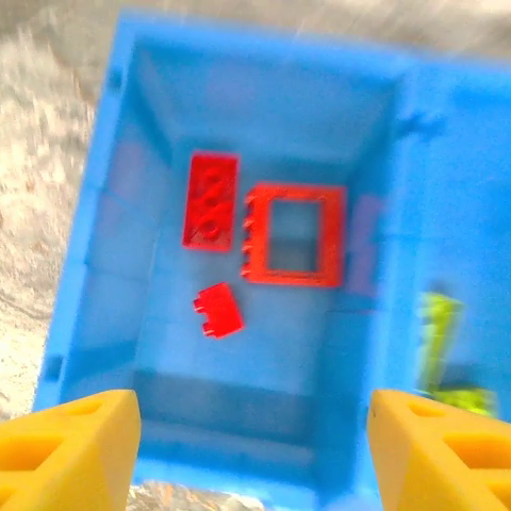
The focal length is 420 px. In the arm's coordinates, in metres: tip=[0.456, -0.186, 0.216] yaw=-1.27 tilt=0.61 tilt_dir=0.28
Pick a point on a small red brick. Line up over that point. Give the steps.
Small red brick: at (220, 312)
Going straight down, the gripper lands at: (250, 354)
Gap right in the picture ≈ -0.019 m
Gap up in the picture ≈ 0.028 m
Picture right, in the arm's axes = (cos(yaw), sin(yaw)) = (cos(-1.27), sin(-1.27)) = (0.296, -0.955)
Picture up, in the arm's axes = (-sin(yaw), cos(yaw)) = (0.955, 0.296)
Move = gap right * picture right + gap up * picture up = -0.019 * (0.296, -0.955) + 0.028 * (0.955, 0.296) = (0.021, 0.026) m
Goal = tip + move = (0.456, -0.186) + (0.021, 0.026) = (0.477, -0.160) m
Distance to move = sqrt(0.021^2 + 0.026^2) = 0.033 m
Lined up before the move (within 0.02 m)? 0.033 >= 0.02, so no
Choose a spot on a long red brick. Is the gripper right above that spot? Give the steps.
Long red brick: at (211, 200)
Going straight down, the gripper lands at: (250, 354)
Gap right in the picture ≈ -0.026 m
Gap up in the picture ≈ 0.101 m
Picture right, in the arm's axes = (cos(yaw), sin(yaw)) = (cos(-1.27), sin(-1.27)) = (0.296, -0.955)
Picture up, in the arm's axes = (-sin(yaw), cos(yaw)) = (0.955, 0.296)
Move = gap right * picture right + gap up * picture up = -0.026 * (0.296, -0.955) + 0.101 * (0.955, 0.296) = (0.089, 0.055) m
Goal = tip + move = (0.456, -0.186) + (0.089, 0.055) = (0.545, -0.131) m
Distance to move = sqrt(0.089^2 + 0.055^2) = 0.105 m
Lined up (within 0.02 m)? 0.105 >= 0.02, so no
